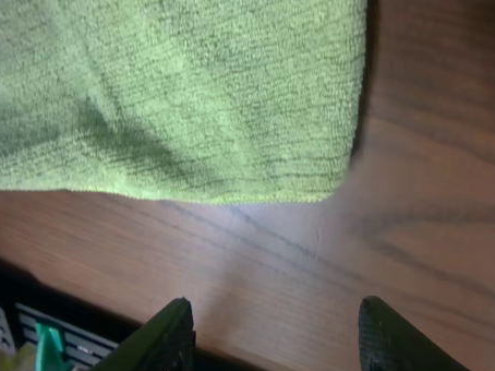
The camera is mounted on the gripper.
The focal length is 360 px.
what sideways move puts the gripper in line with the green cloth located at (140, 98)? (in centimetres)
6.8 centimetres to the left
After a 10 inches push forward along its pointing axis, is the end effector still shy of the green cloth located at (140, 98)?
No
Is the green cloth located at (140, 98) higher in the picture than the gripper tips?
Yes
